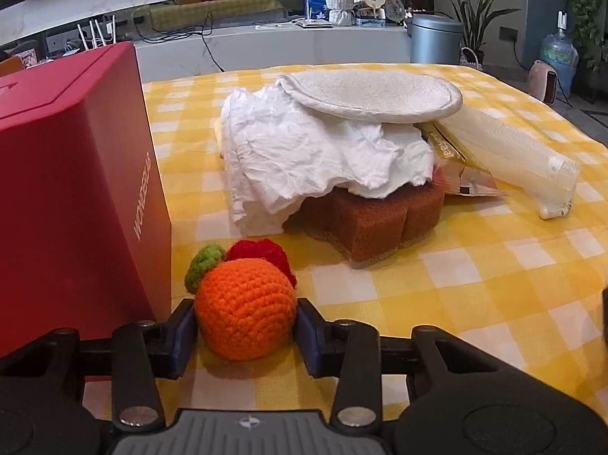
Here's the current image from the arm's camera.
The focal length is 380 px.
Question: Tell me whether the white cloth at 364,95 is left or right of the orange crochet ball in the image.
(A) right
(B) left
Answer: A

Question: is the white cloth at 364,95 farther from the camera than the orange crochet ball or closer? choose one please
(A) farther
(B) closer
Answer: A

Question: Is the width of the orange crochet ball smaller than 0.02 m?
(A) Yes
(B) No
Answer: B

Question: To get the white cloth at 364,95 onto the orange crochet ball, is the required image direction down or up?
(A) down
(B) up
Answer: A

